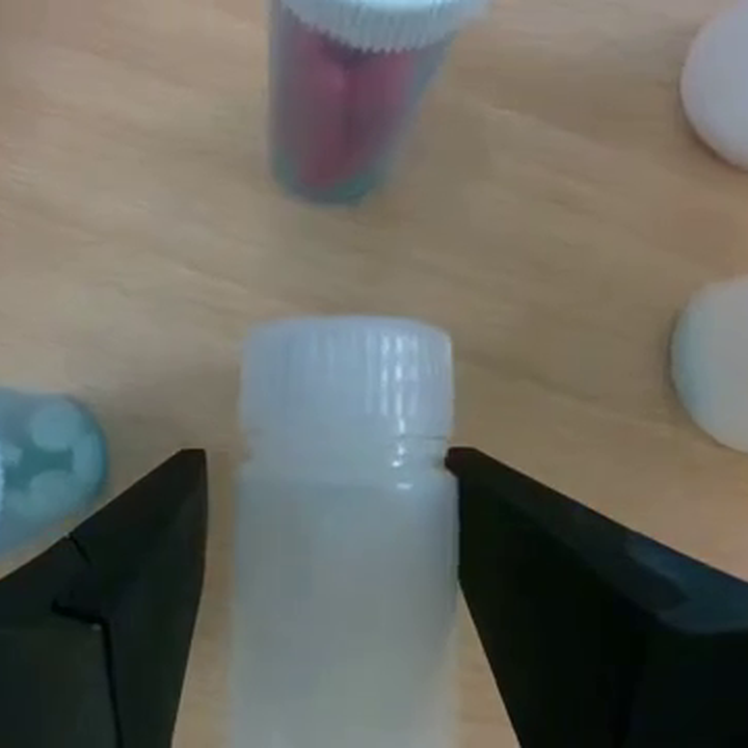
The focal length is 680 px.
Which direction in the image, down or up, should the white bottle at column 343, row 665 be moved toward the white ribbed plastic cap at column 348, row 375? up
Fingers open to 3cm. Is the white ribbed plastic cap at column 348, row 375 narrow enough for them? yes
